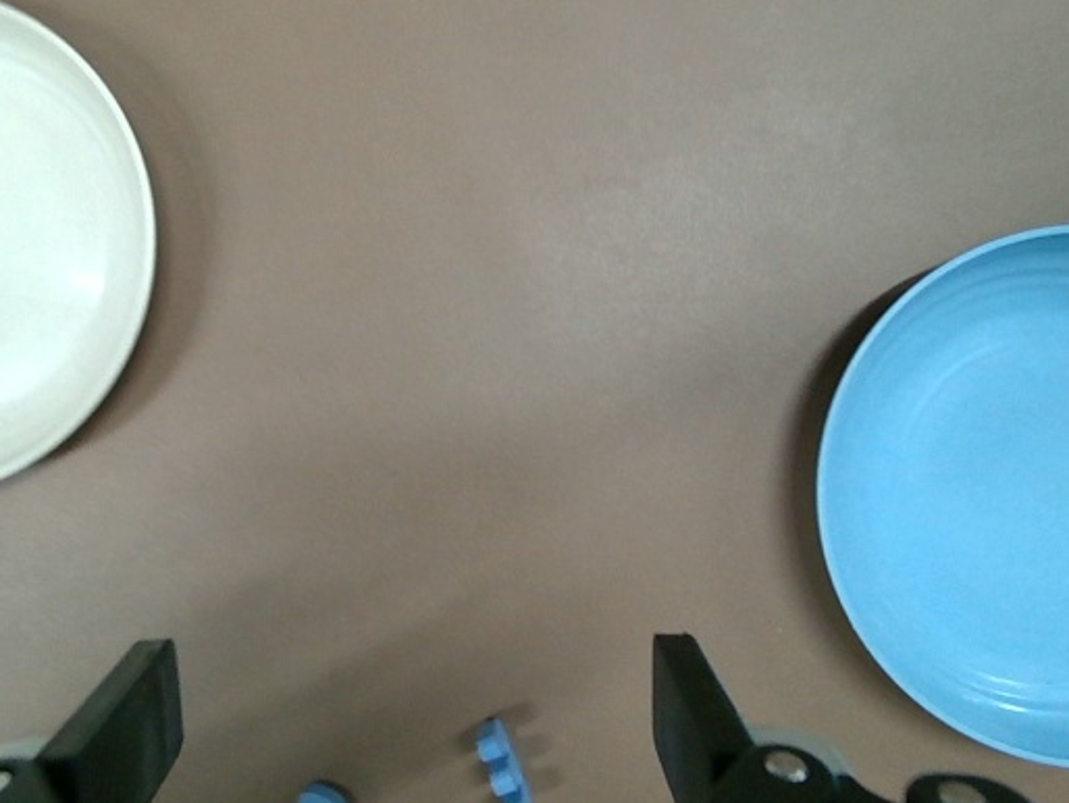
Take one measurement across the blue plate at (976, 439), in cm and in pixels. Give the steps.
True size ~ 17.7 cm
Opposite edges: (974, 250), (974, 737)
Apparent size = 737 - 250 = 487 px
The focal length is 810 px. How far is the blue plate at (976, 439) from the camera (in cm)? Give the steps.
Depth = focal length * true size / apparent size = 810 * 17.7 / 487 = 29.4 cm
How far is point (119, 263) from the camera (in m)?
0.317
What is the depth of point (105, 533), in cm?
32.8
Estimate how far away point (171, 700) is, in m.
0.147
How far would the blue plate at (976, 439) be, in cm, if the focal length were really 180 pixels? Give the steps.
Depth = focal length * true size / apparent size = 180 * 17.7 / 487 = 6.5 cm
